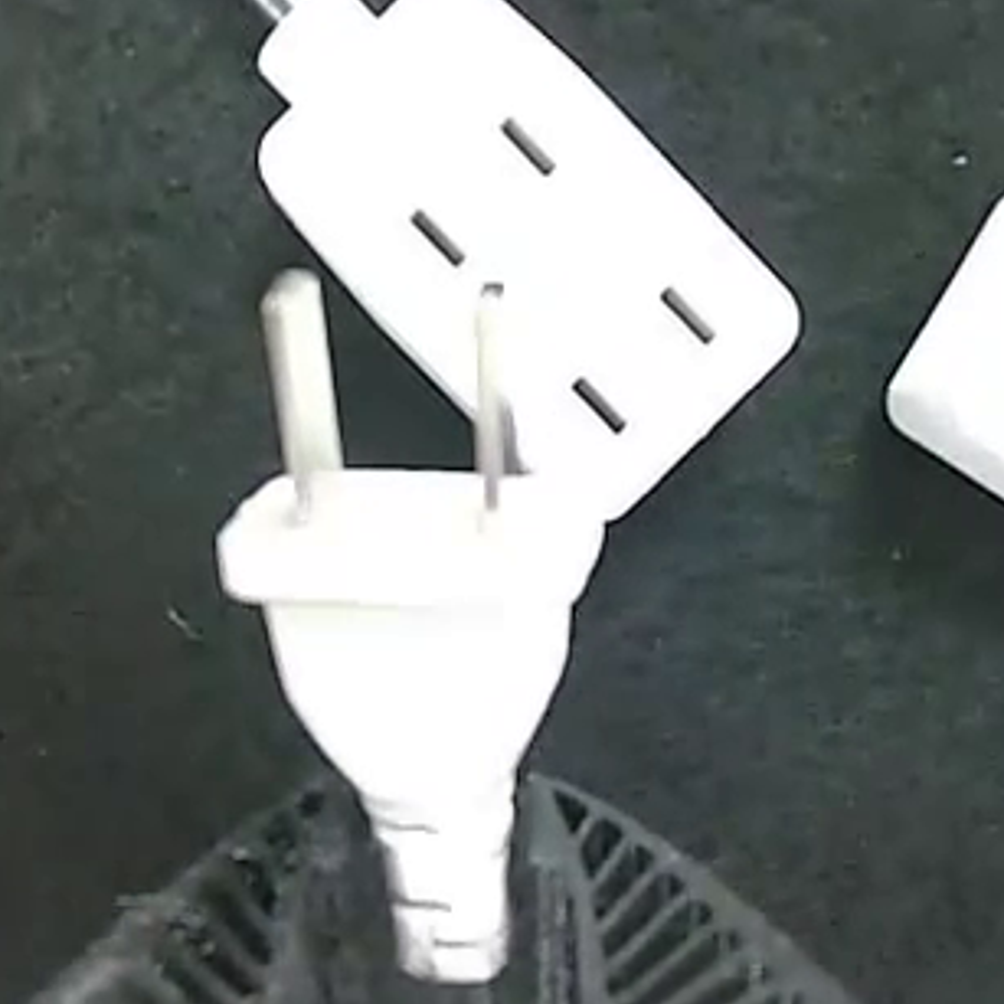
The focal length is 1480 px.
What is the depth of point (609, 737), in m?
0.17
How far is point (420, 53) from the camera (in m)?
0.14
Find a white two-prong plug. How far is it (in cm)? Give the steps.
Location: (413, 593)
Edges: (224, 586), (567, 652)
Apparent size = sqrt((567 - 224)**2 + (652 - 586)**2) = 349 px
True size ~ 2.5 cm
Distance from the camera = focal length * true size / apparent size = 1480 * 2.5 / 349 = 10.6 cm
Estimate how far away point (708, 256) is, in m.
0.14
